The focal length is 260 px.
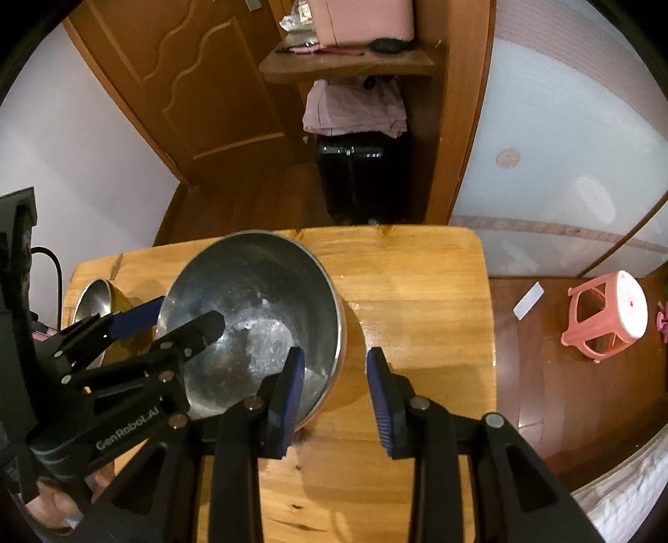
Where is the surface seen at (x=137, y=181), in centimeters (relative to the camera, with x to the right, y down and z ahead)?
(-99.7, -53.1, 91.8)

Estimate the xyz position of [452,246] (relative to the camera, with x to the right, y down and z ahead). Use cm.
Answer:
(9.6, -3.3, 19.2)

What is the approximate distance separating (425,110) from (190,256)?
453 mm

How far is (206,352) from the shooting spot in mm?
162

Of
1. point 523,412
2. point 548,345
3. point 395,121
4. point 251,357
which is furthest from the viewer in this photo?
point 548,345

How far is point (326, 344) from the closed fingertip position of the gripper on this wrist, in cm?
1.0

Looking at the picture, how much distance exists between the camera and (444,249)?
0.630 ft

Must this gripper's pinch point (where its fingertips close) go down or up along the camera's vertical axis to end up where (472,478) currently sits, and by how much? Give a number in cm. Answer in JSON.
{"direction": "down", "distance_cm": 2.3}

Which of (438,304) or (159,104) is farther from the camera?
(159,104)

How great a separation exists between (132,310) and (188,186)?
1.513 meters

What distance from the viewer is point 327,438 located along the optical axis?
0.516 ft

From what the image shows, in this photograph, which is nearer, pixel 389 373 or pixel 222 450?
pixel 222 450

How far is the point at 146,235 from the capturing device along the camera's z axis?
3.407ft

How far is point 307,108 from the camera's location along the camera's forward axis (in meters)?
0.600

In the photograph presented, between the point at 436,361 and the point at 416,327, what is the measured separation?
2.9 cm

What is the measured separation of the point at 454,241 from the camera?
19.3 centimetres

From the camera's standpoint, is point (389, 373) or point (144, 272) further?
point (144, 272)

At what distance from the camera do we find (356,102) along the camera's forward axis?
567 mm

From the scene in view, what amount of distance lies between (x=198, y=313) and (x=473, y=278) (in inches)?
8.07

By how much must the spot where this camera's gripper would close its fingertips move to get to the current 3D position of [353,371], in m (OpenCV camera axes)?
(0.012, 0.023, 0.042)

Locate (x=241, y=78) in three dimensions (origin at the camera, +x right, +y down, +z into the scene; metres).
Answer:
(-0.375, -0.826, 0.707)

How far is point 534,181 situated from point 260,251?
1.790ft

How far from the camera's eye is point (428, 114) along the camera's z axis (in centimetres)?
35.4

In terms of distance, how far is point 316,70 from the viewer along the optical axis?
0.281m

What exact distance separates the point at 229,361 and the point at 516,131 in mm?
498

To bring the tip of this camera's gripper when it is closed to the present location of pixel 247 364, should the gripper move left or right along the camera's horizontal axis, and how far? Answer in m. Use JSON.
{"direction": "left", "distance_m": 0.061}

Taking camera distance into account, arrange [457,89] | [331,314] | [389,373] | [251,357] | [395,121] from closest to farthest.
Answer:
[389,373] < [331,314] < [251,357] < [457,89] < [395,121]
